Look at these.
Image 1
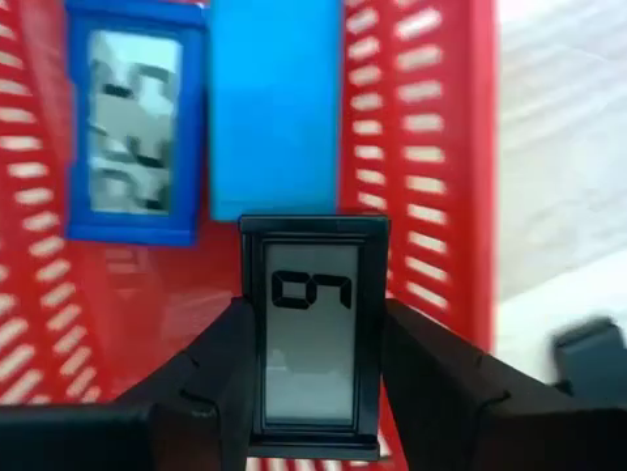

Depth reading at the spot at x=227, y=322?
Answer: 0.089 metres
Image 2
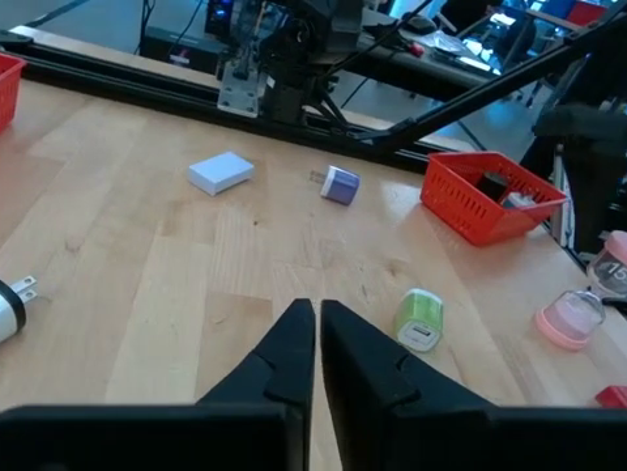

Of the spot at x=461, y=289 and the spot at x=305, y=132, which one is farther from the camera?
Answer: the spot at x=305, y=132
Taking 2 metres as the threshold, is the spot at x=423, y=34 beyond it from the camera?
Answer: no
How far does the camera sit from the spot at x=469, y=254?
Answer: 0.455 metres
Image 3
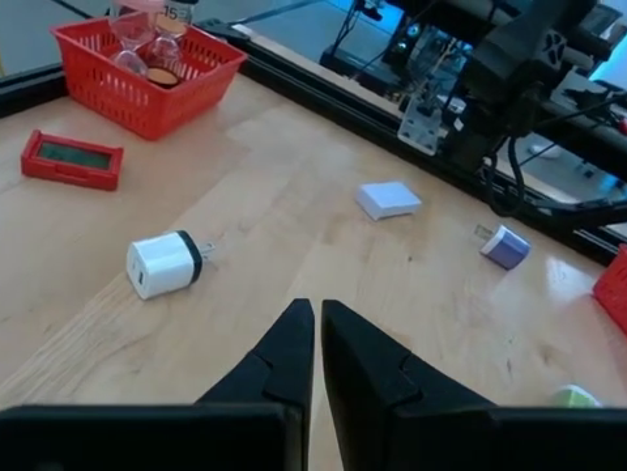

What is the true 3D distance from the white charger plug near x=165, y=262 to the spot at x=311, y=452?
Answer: 0.126 metres
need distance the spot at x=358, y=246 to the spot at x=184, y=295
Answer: 0.161 metres
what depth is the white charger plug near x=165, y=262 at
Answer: 0.229 metres
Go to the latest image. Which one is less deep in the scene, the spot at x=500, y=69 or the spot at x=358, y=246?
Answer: the spot at x=358, y=246
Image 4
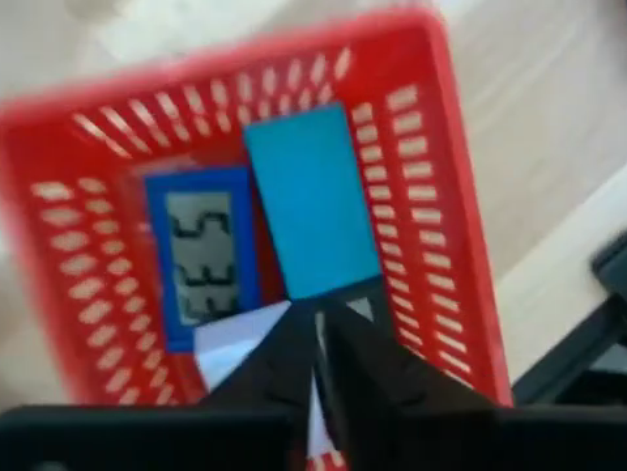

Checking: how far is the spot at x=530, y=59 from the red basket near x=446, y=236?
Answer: 0.095 metres
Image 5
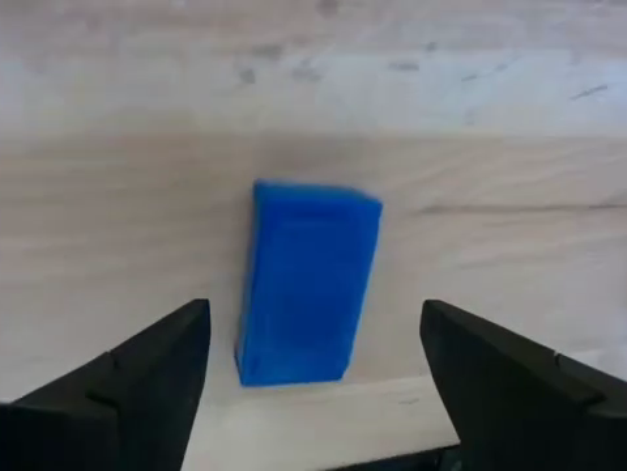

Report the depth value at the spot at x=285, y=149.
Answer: 0.119 metres
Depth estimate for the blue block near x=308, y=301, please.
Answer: 0.126 metres
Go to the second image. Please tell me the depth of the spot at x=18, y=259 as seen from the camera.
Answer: 0.261 metres
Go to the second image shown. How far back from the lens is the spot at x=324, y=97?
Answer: 0.565 metres
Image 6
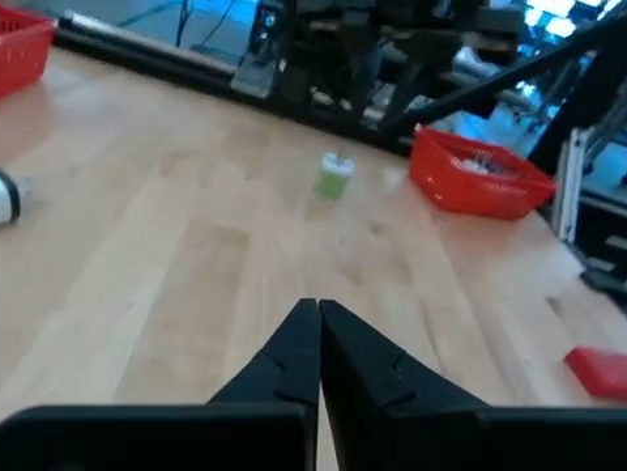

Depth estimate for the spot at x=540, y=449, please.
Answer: 0.038 metres
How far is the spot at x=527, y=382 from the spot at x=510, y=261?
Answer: 0.172 metres
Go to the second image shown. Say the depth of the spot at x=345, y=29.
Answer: 0.472 metres
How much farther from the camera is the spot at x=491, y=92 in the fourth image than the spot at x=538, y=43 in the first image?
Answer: 0.031 metres
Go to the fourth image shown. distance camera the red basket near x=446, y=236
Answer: 0.125 metres
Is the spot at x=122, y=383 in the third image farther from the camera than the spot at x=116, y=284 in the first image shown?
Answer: yes
